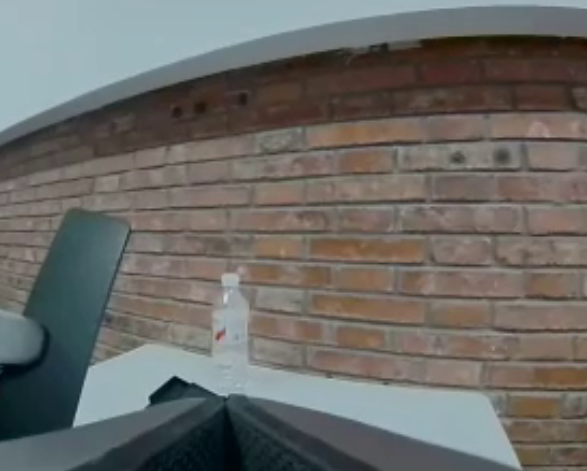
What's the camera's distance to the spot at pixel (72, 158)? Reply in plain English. The depth at the spot at pixel (72, 158) is 92.3 centimeters.
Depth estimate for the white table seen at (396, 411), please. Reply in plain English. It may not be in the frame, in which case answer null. The distance from the camera to the white table seen at (396, 411) is 53.5 centimeters.
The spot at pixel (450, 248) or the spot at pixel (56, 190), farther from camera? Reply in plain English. Measured from the camera, the farther of the spot at pixel (450, 248) and the spot at pixel (56, 190) is the spot at pixel (56, 190).
